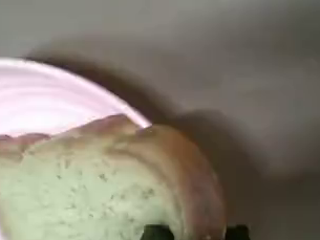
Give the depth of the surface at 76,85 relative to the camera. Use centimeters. ~18.4 centimeters
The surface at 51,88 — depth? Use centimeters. ~19.5 centimeters
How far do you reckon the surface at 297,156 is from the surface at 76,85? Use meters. ~0.101 meters
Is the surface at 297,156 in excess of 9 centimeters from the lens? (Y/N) Y
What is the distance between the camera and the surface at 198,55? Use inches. ~7.0 inches
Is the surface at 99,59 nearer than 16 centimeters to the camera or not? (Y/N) N
